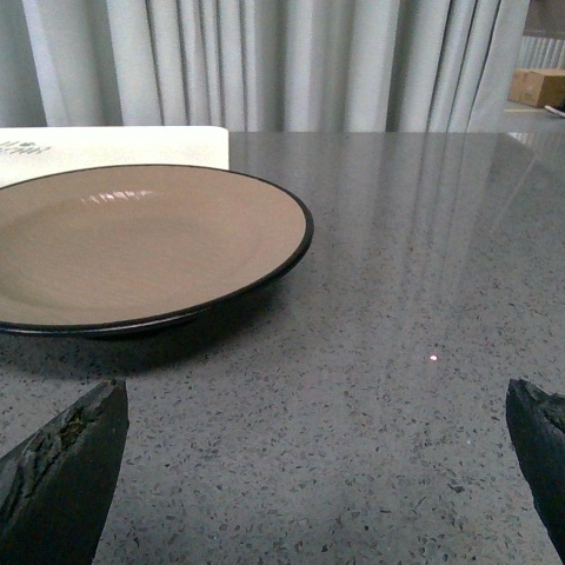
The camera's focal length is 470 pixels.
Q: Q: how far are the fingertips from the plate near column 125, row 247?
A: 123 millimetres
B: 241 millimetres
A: B
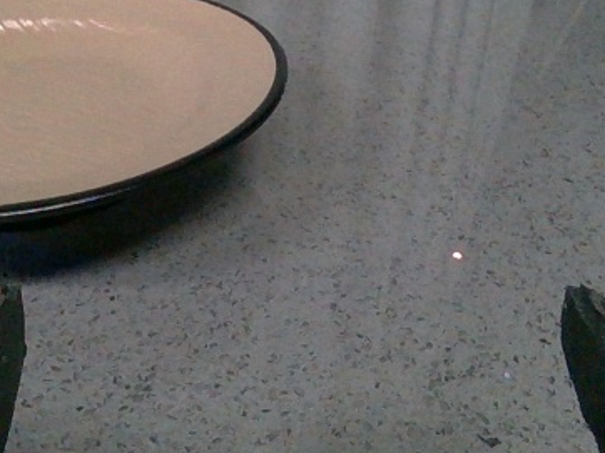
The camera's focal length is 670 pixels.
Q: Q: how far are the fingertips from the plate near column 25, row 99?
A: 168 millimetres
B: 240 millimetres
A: B
